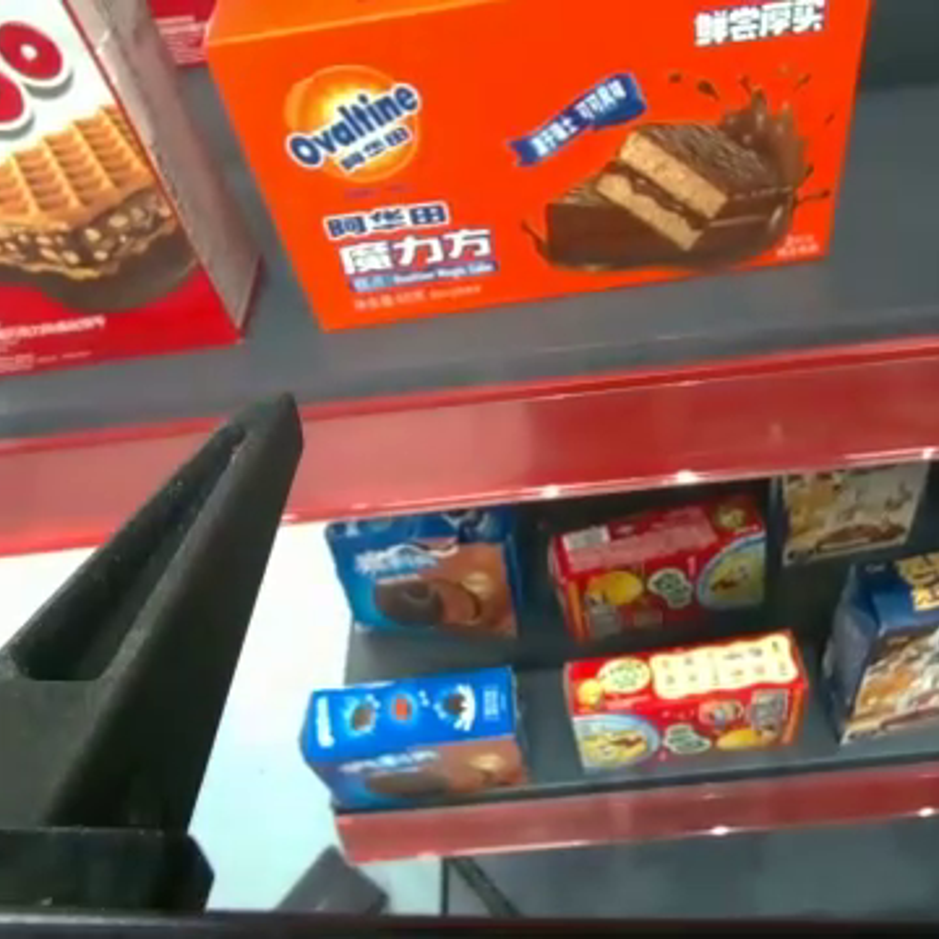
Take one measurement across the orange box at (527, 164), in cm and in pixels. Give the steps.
Physical size ≈ 14.7 cm
Edge pixels: (251, 164), (841, 164)
Apparent size = 841 - 251 = 590 px
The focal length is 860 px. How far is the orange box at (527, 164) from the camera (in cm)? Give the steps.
Depth = focal length × physical size / apparent size = 860 × 14.7 / 590 = 21.4 cm
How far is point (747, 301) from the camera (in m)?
0.231
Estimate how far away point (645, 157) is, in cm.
21.4
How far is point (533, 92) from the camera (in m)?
0.201
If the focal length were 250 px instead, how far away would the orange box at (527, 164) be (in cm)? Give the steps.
Depth = focal length × physical size / apparent size = 250 × 14.7 / 590 = 6.2 cm
